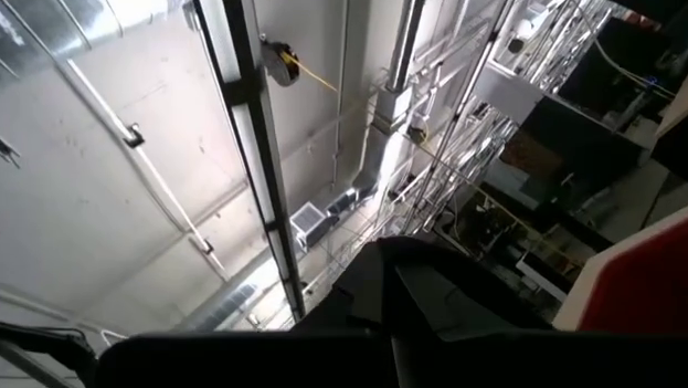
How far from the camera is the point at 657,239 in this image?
0.674 m

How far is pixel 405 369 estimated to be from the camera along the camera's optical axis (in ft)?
0.265

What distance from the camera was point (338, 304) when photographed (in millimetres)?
67

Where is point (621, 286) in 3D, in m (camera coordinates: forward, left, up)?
(0.741, -0.584, -0.195)

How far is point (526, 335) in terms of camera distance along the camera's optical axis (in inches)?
1.44

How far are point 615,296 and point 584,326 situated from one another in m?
0.091

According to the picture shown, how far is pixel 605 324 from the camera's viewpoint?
0.714 metres

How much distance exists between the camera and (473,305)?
68 millimetres

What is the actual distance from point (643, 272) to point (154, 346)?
3.082 ft

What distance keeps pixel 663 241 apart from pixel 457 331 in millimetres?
844

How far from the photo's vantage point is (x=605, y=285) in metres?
0.750

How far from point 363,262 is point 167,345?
0.059 metres

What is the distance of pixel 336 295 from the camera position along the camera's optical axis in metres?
0.071

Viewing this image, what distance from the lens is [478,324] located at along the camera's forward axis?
60mm

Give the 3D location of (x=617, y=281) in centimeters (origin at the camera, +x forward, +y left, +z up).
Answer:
(74.4, -57.9, -18.5)

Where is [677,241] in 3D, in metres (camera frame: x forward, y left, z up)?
(0.642, -0.609, -0.087)
